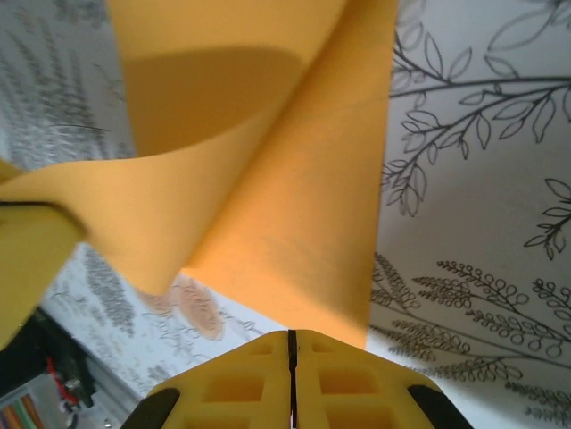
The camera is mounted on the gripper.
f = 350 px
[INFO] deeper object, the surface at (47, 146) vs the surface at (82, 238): the surface at (47, 146)
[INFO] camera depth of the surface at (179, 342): 0.178 metres
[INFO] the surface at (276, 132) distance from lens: 0.096 metres
